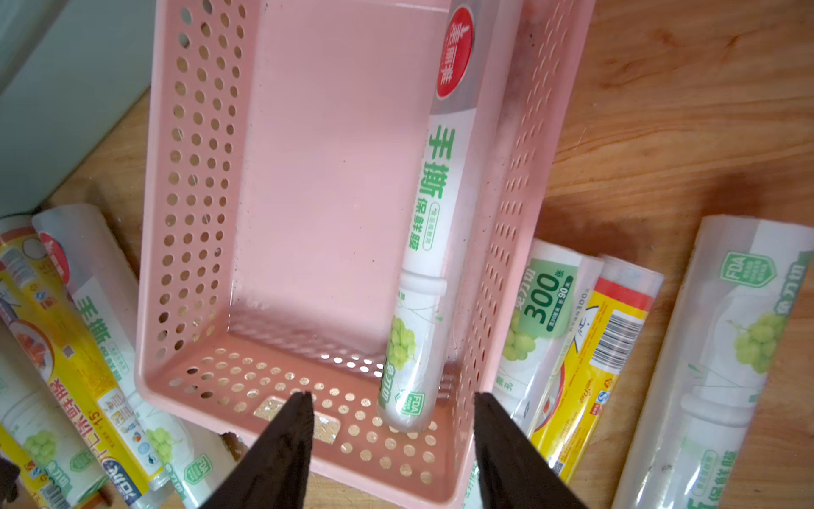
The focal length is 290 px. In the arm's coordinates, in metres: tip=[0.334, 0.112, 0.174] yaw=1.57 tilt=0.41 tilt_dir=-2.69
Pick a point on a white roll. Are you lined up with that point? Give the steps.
White roll: at (702, 370)
Spot straight below the gripper: (430, 308)
Gap right in the image ≈ 0.178 m
Gap up in the image ≈ -0.030 m
Image right, in the arm's axes = (cos(yaw), sin(yaw)) = (cos(1.57), sin(1.57)) = (0.001, 1.000)
Image up, in the arm's axes = (-sin(yaw), cos(yaw)) = (-1.000, 0.001)
Move = gap right · image right + gap up · image up = 0.178 · (0.001, 1.000) + (-0.030) · (-1.000, 0.001) = (0.030, 0.178) m
New position = tip + move = (0.334, 0.112) + (0.030, 0.178) = (0.364, 0.290) m
Length of the move = √(0.030² + 0.178²) = 0.181 m
Lined up (within 0.02 m)? 0.181 ≥ 0.02, so no
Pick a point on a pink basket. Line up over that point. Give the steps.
Pink basket: at (289, 107)
Spot straight below the gripper: (430, 308)
Gap right in the image ≈ -0.132 m
Gap up in the image ≈ 0.153 m
Image right, in the arm's axes = (cos(yaw), sin(yaw)) = (cos(1.57), sin(1.57)) = (0.001, 1.000)
Image up, in the arm's axes = (-sin(yaw), cos(yaw)) = (-1.000, 0.001)
Move = gap right · image right + gap up · image up = -0.132 · (0.001, 1.000) + 0.153 · (-1.000, 0.001) = (-0.153, -0.132) m
New position = tip + move = (0.334, 0.112) + (-0.153, -0.132) = (0.181, -0.020) m
Length of the move = √((-0.153)² + (-0.132)²) = 0.202 m
Lined up before moving (within 0.02 m)? 0.202 ≥ 0.02, so no
